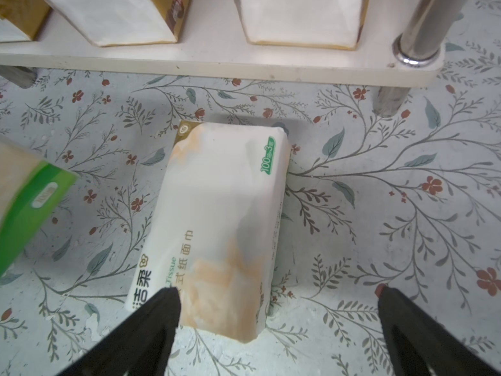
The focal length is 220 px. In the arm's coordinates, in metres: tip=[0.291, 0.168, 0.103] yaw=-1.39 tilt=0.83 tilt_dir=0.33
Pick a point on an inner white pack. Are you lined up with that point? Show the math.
Inner white pack: at (209, 249)
Spot straight below the gripper: (296, 284)
Gap right in the image ≈ -0.052 m
Gap up in the image ≈ 0.023 m
Image right, in the arm's axes = (cos(yaw), sin(yaw)) = (cos(-1.39), sin(-1.39)) = (0.180, -0.984)
Image up, in the arm's axes = (-sin(yaw), cos(yaw)) = (0.984, 0.180)
Move = gap right × image right + gap up × image up = -0.052 × (0.180, -0.984) + 0.023 × (0.984, 0.180) = (0.013, 0.055) m
New position = tip + move = (0.291, 0.168) + (0.013, 0.055) = (0.304, 0.223) m
Distance to move = √(0.013² + 0.055²) = 0.057 m
Lined up (within 0.02 m)? 0.057 ≥ 0.02, so no
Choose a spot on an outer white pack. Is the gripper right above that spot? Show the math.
Outer white pack: at (115, 16)
Spot straight below the gripper: (296, 284)
Gap right in the image ≈ -0.134 m
Gap up in the image ≈ 0.185 m
Image right, in the arm's axes = (cos(yaw), sin(yaw)) = (cos(-1.39), sin(-1.39)) = (0.180, -0.984)
Image up, in the arm's axes = (-sin(yaw), cos(yaw)) = (0.984, 0.180)
Move = gap right × image right + gap up × image up = -0.134 × (0.180, -0.984) + 0.185 × (0.984, 0.180) = (0.158, 0.165) m
New position = tip + move = (0.291, 0.168) + (0.158, 0.165) = (0.449, 0.333) m
Distance to move = √(0.158² + 0.165²) = 0.228 m
Lined up (within 0.02 m)? 0.228 ≥ 0.02, so no
